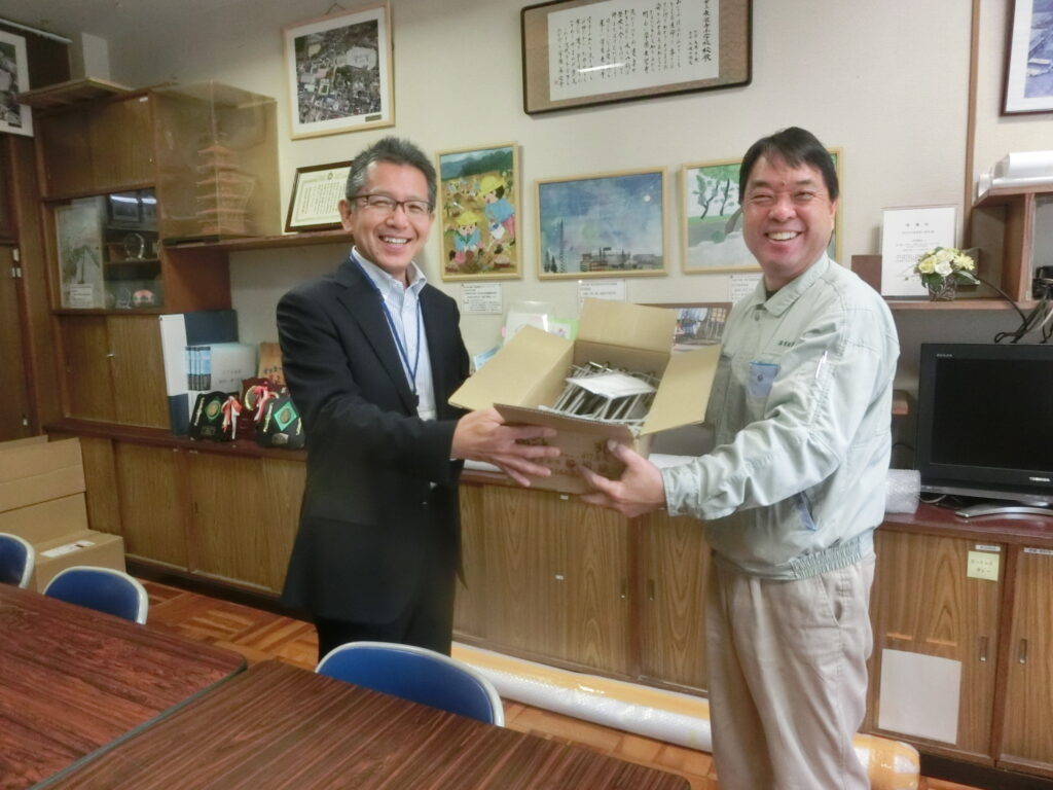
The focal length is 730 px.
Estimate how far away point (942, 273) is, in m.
2.010
